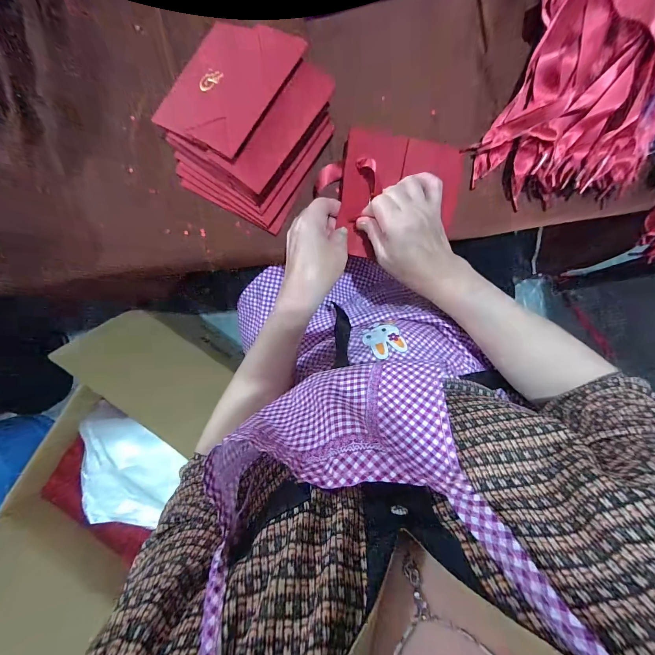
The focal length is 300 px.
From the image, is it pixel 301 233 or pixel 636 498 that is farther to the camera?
pixel 301 233

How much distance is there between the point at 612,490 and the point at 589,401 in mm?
150

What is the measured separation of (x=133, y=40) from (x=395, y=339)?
494 millimetres

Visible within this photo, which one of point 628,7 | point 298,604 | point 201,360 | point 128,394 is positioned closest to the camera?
point 298,604

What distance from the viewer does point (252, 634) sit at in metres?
0.14

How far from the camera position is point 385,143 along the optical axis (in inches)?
14.16

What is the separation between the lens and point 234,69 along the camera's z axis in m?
0.33

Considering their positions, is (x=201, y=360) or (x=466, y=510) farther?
(x=201, y=360)

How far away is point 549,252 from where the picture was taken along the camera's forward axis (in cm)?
69.6

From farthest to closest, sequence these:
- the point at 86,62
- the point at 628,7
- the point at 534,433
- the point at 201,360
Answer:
1. the point at 201,360
2. the point at 86,62
3. the point at 628,7
4. the point at 534,433

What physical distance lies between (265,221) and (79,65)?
31.7 centimetres

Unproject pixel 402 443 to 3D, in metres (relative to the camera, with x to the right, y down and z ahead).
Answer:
(0.052, 0.080, 0.211)

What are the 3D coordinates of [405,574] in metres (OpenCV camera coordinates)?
(0.040, 0.127, 0.157)

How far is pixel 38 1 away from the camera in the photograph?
39.2 centimetres

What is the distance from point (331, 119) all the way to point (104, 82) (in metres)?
0.29

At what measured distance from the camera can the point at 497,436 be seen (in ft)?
0.68

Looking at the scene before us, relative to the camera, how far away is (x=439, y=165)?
0.36 meters

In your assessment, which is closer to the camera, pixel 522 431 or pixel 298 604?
pixel 298 604

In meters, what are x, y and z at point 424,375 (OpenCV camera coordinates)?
(0.079, 0.039, 0.247)

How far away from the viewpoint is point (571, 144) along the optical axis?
0.32m

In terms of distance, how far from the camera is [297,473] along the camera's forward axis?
0.19m

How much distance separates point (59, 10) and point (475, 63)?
529 millimetres

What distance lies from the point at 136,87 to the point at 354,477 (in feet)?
1.69
